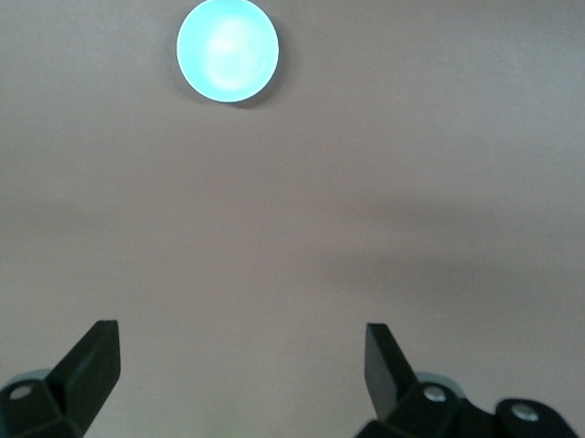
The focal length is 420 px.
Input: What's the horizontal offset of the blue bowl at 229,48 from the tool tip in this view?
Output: Probably 1.6 in left.
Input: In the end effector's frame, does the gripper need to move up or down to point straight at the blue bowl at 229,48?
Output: Shift up.
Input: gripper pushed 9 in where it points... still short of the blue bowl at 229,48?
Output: Yes
